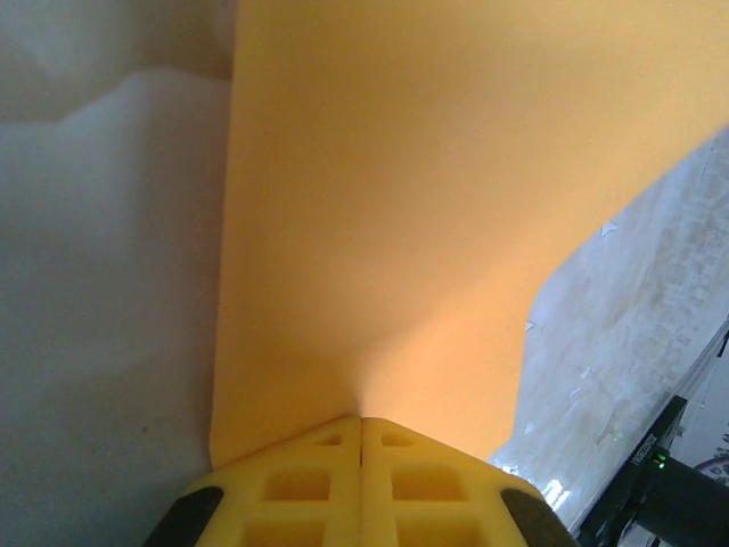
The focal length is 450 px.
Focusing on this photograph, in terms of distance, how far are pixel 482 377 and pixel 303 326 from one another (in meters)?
0.070

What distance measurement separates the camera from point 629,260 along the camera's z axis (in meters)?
0.184

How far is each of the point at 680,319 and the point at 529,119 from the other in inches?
11.32

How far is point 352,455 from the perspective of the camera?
7.4 centimetres

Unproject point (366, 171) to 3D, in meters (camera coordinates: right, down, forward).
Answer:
(0.001, -0.017, 0.071)

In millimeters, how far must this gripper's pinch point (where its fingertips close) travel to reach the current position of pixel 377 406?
8

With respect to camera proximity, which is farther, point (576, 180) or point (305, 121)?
point (576, 180)

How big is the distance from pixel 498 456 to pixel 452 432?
4.3 cm

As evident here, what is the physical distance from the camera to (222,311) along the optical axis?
63mm

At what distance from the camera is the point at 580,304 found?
0.530 ft

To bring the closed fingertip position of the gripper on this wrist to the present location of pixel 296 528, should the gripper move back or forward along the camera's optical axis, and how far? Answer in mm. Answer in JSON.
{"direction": "back", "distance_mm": 34}

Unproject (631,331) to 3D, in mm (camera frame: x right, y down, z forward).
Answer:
(139, 27, 225)

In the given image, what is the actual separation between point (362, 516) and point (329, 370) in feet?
0.090

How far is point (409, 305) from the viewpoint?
0.295 ft

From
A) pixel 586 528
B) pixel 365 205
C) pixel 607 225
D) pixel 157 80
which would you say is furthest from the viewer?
pixel 586 528

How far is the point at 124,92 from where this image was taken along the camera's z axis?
47 millimetres

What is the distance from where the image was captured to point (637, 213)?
0.565 ft

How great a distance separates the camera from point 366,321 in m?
0.083

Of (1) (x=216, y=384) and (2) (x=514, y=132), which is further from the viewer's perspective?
(2) (x=514, y=132)

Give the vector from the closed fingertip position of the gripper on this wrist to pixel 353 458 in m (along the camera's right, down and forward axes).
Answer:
(-0.001, -0.005, -0.021)

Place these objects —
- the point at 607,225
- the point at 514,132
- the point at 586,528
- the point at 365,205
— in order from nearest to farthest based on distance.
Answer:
the point at 365,205
the point at 514,132
the point at 607,225
the point at 586,528

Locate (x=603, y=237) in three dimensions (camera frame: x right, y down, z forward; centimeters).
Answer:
(8.6, -1.4, 15.5)

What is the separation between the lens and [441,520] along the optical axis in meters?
0.059

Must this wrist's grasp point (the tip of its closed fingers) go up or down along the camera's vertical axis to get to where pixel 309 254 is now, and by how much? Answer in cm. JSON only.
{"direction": "up", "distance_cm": 3.8}

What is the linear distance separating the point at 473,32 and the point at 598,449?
0.265 meters

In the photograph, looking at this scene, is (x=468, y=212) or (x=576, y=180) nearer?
(x=468, y=212)
